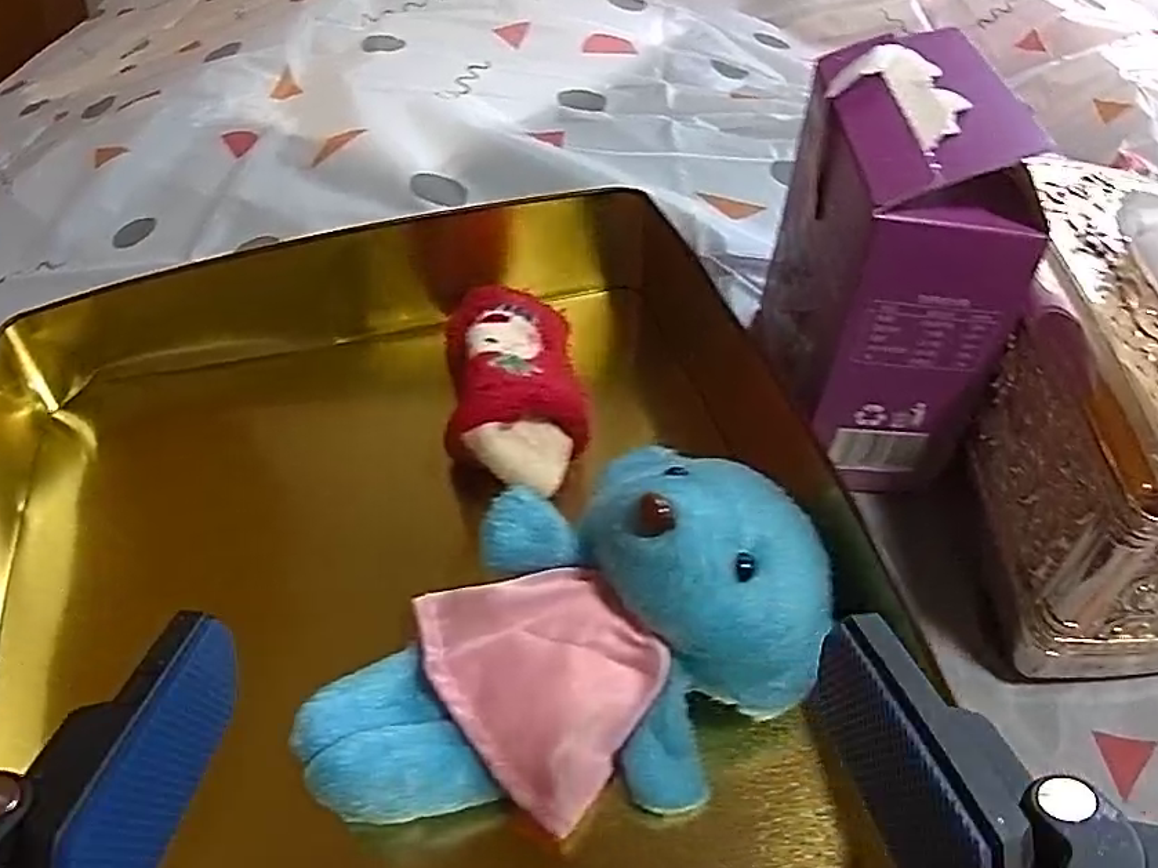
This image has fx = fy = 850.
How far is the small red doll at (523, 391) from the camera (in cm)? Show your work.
Real size ~ 4.1 cm
Edges: (457, 391), (583, 391)
Apparent size = 583 - 457 = 126 px
Distance = focal length * real size / apparent size = 850 * 4.1 / 126 = 27.7 cm
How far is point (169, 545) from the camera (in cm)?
28.5
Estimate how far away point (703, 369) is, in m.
0.309
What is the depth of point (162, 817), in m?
0.082
